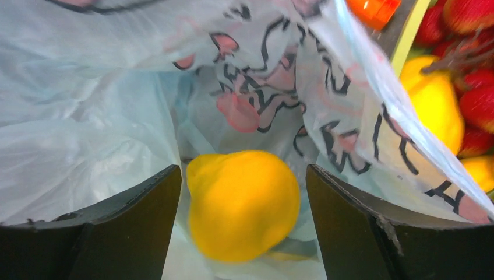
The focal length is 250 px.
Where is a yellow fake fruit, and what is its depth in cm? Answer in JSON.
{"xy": [429, 88], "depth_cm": 19.4}
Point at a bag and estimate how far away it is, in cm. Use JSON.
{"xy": [196, 90], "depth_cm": 23.8}
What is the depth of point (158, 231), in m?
0.110
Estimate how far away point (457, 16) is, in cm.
20.5
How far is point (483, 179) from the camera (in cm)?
19.5
